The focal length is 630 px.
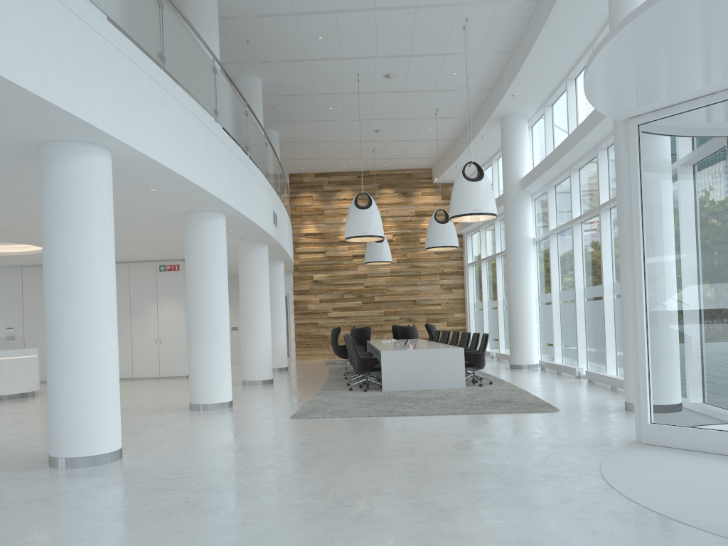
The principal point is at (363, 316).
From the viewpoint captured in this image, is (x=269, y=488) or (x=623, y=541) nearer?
(x=623, y=541)

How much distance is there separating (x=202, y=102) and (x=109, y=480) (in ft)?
17.4

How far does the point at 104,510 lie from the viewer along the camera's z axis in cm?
450

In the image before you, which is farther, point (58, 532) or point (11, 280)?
point (11, 280)

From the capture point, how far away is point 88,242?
603 centimetres

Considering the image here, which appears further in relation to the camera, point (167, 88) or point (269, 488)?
point (167, 88)

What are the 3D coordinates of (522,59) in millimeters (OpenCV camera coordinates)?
(3084, -4994, 12235)

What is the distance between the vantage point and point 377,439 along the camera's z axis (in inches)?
269

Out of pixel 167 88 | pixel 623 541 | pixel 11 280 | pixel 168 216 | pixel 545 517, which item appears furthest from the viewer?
pixel 11 280

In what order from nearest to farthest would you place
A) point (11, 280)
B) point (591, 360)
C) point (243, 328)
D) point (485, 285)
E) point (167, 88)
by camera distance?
1. point (167, 88)
2. point (591, 360)
3. point (243, 328)
4. point (11, 280)
5. point (485, 285)

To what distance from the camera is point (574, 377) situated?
12.6 metres

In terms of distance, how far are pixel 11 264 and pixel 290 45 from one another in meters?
9.50

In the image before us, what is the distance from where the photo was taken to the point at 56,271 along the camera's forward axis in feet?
19.6

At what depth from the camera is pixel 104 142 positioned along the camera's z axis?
6.09 m

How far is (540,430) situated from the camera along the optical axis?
6.97 metres

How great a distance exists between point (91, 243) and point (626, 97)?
5058mm

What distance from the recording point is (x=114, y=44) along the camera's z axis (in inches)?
236

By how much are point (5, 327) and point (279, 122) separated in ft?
29.5

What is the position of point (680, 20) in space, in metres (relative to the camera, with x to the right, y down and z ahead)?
(2.03, -1.90, 4.05)

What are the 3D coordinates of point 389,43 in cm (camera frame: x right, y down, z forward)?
(51, -534, 1231)

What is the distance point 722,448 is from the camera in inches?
214

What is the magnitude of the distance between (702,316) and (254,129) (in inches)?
338

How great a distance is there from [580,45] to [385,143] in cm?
844
